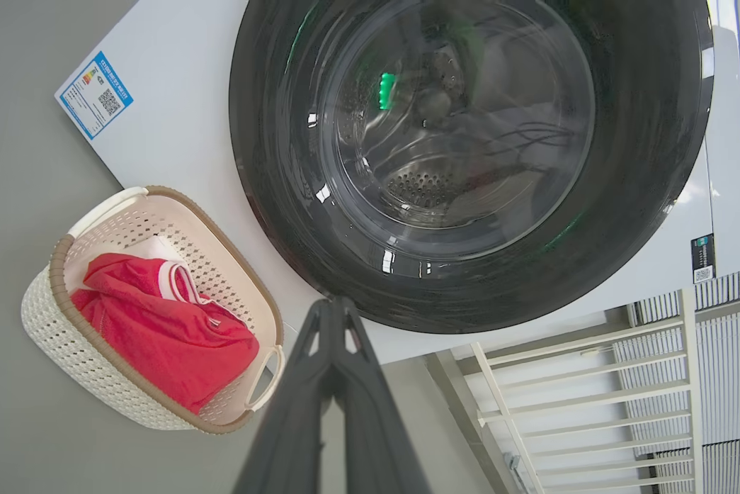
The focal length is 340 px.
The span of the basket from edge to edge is 27 cm.
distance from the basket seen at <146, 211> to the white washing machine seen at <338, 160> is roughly 25 cm
